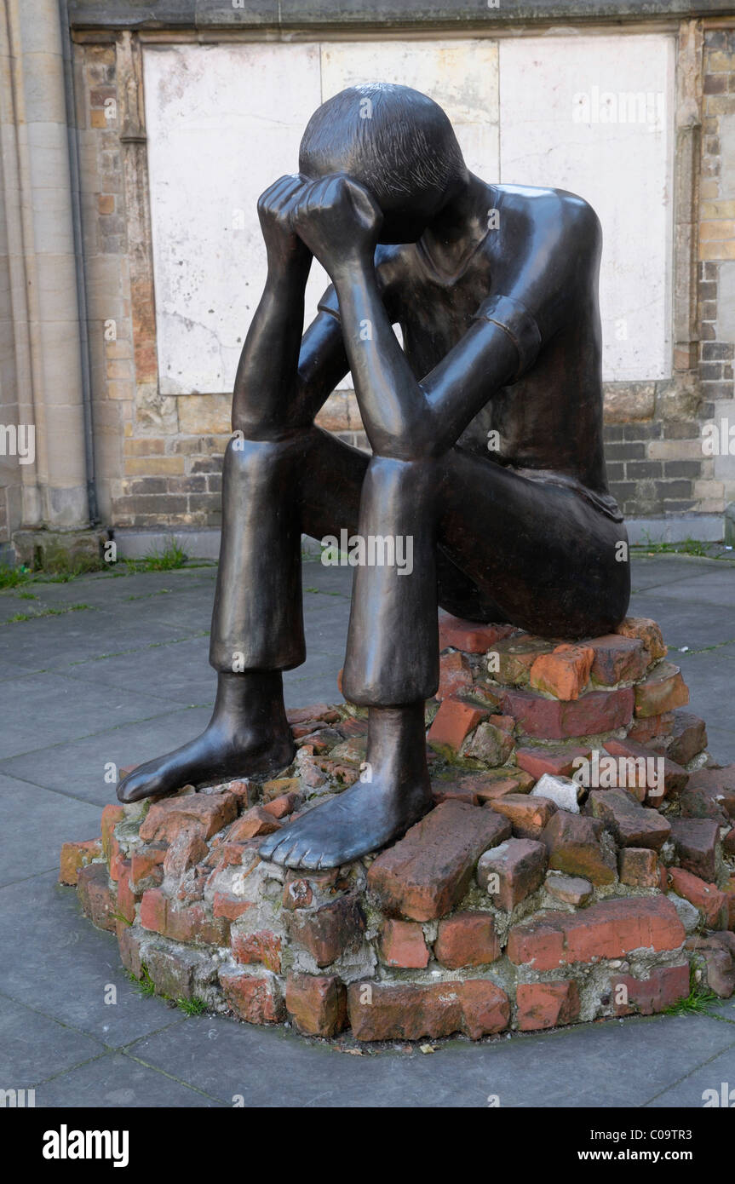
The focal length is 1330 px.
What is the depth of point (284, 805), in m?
2.926
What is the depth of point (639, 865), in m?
2.727
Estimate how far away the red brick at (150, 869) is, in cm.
289.1
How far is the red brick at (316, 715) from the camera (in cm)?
352.3
